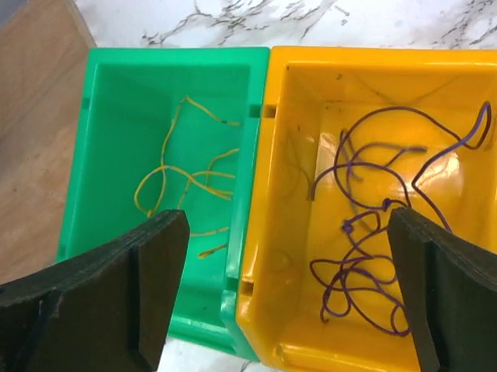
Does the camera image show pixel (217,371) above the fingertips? No
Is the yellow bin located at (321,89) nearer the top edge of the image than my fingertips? Yes
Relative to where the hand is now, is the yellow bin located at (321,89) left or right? Right
